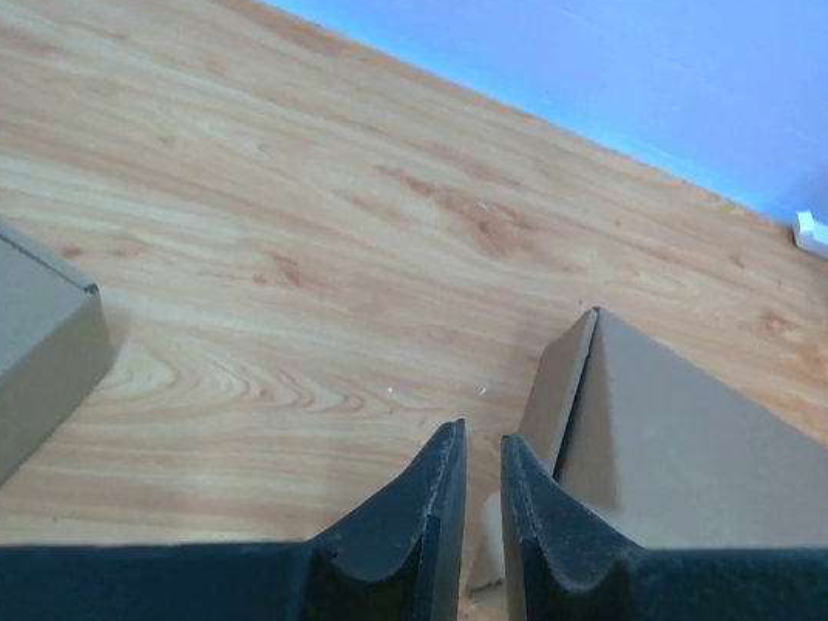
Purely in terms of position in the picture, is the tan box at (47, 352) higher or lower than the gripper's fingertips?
higher

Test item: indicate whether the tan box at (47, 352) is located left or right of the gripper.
left

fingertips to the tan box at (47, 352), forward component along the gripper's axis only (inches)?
3.0

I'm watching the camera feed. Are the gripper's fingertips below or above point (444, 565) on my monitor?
above

